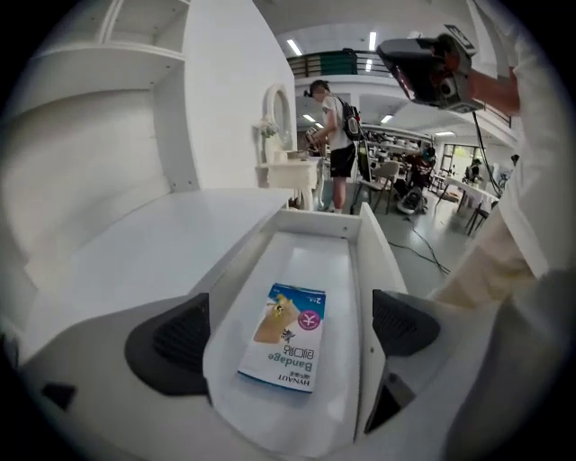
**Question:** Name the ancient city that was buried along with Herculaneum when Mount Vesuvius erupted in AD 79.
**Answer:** Pompeii

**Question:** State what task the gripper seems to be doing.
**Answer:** Picking up or placing a bandage package in a drawer

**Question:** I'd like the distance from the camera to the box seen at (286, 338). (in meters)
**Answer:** approx. 0.144 meters

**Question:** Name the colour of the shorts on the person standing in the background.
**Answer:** Black

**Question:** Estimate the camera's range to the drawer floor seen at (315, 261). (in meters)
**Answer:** approx. 0.285 meters

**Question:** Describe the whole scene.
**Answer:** A gripper's two dark-padded jaws are positioned over an open white drawer holding a small bandage package. White furniture stands to the left, and someone close by on the right holds up a dark device. Behind them is a large, busy indoor room with a person wearing a backpack, tables, chairs and cables on the floor.

